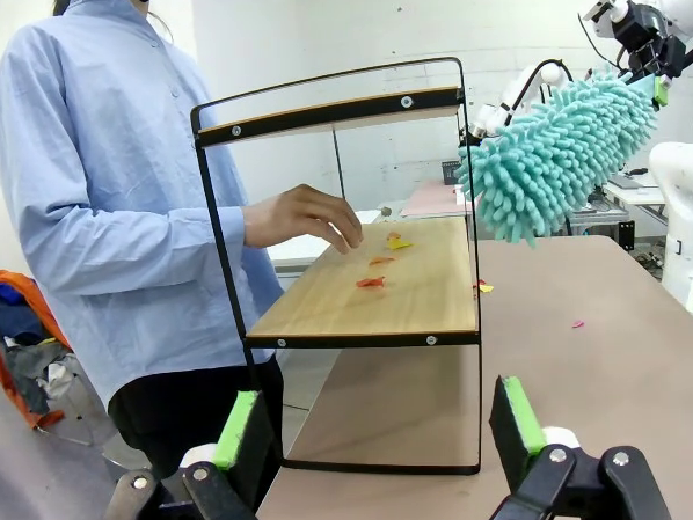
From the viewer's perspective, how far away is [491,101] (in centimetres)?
306.7

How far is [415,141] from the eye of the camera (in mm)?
3318

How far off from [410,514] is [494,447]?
11.8 centimetres

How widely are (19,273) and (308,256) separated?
1599 mm

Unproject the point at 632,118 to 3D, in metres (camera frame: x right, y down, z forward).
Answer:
(0.290, -0.149, 0.342)

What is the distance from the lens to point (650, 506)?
0.065 m

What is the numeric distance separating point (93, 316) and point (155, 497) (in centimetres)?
44.0

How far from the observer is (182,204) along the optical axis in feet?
1.618

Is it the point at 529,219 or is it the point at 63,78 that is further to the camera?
the point at 63,78

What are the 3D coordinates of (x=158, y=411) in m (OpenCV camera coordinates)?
(-0.254, 0.200, 0.497)

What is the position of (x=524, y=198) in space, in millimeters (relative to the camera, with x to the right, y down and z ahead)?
(136, -48, 300)

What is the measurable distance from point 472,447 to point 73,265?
1.494 feet

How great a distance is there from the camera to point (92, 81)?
1.347 feet

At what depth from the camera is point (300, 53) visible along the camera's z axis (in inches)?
121.98

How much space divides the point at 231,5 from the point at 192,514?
8.259ft

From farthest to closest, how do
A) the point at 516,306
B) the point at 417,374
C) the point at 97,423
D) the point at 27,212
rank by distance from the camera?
the point at 97,423 > the point at 516,306 > the point at 417,374 > the point at 27,212

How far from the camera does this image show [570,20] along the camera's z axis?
268.6cm

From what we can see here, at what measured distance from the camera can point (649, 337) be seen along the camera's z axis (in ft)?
1.648

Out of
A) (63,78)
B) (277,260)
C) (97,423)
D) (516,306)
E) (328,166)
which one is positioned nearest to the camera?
(63,78)

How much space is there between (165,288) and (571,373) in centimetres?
52.2

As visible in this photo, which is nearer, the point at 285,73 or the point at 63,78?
the point at 63,78

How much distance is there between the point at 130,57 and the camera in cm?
47.5

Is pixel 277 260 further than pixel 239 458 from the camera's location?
Yes
